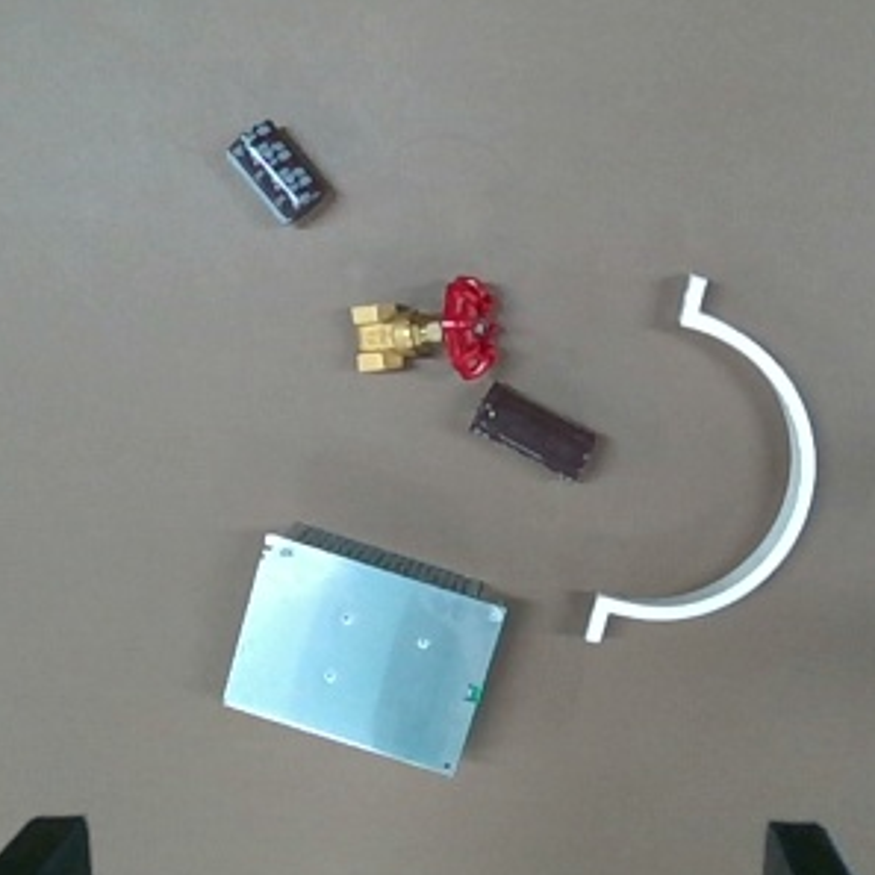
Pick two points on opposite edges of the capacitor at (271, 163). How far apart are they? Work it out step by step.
Physical size ~ 5.3 cm
Edges: (245, 130), (311, 213)
Apparent size = sqrt((311 - 245)**2 + (213 - 130)**2) = 106 px
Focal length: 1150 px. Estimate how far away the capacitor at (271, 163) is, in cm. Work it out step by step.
Distance = focal length * physical size / apparent size = 1150 * 5.3 / 106 = 57.5 cm
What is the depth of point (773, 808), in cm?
63.6
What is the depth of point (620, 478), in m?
0.612
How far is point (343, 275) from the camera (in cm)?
60.5
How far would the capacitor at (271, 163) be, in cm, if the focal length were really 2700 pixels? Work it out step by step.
Distance = focal length * physical size / apparent size = 2700 * 5.3 / 106 = 135.0 cm
